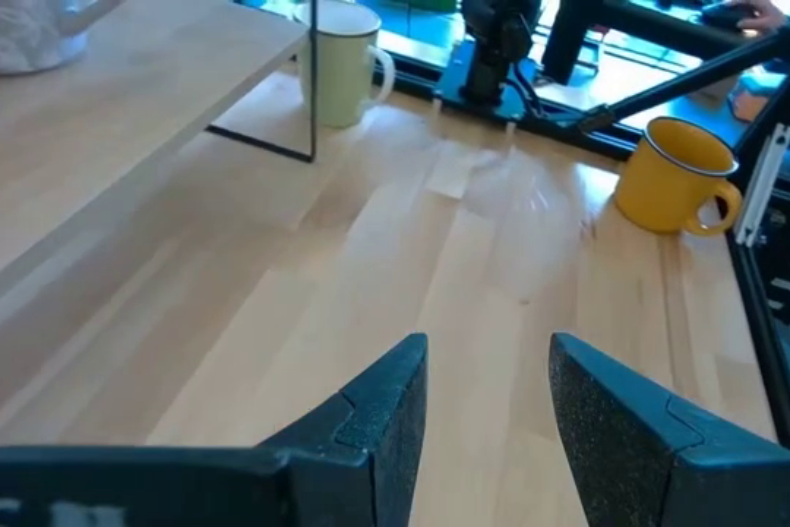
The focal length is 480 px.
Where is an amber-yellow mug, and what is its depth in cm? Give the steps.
Pixel: (681, 167)
Endpoints: (630, 159), (741, 207)
Apparent size = √((741 − 630)² + (207 − 159)²) = 121 px
True size ≈ 13.1 cm
Depth = focal length × true size ÷ apparent size = 480 × 13.1 ÷ 121 = 52.0 cm
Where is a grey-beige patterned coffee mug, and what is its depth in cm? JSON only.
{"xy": [27, 31], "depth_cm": 29.1}
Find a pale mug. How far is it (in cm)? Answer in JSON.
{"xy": [348, 41], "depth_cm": 50.6}
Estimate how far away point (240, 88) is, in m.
0.352
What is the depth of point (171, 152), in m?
0.298
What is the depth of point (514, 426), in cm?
37.3
